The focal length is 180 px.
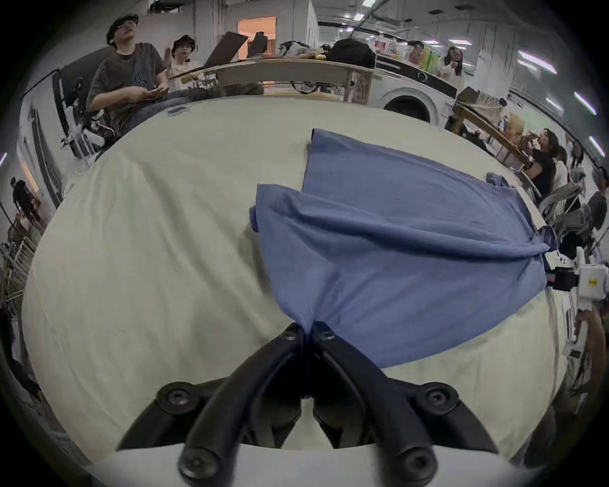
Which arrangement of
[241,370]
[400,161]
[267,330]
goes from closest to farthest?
[241,370]
[267,330]
[400,161]

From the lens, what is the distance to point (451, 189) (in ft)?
0.809

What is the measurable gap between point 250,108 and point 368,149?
383 mm

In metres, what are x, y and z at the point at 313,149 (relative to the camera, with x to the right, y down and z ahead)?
(0.012, -0.139, 0.242)

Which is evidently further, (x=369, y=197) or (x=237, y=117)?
(x=237, y=117)

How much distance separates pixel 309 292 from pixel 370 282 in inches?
2.35

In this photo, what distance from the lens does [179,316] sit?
4.40 inches

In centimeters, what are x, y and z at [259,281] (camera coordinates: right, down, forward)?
(-3.5, 2.9, 13.6)

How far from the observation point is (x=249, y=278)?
135 mm

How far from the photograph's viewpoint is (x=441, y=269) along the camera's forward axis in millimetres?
165

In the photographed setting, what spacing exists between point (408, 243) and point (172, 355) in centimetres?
23.9

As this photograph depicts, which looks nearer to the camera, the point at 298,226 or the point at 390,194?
the point at 298,226

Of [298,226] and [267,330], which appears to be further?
[298,226]

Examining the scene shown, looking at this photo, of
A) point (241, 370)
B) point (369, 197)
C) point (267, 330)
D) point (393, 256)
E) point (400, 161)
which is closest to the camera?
point (241, 370)

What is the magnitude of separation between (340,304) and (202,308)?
111 mm

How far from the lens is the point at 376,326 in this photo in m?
0.136

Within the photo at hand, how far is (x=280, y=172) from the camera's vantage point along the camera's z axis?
0.697ft

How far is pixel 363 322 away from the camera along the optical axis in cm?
13.7

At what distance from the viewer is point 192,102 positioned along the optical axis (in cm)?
57.1

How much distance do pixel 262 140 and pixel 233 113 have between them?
0.245 m

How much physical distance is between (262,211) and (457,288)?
233mm

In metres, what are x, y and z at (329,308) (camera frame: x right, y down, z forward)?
(0.020, 0.053, 0.142)

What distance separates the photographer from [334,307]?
142 millimetres
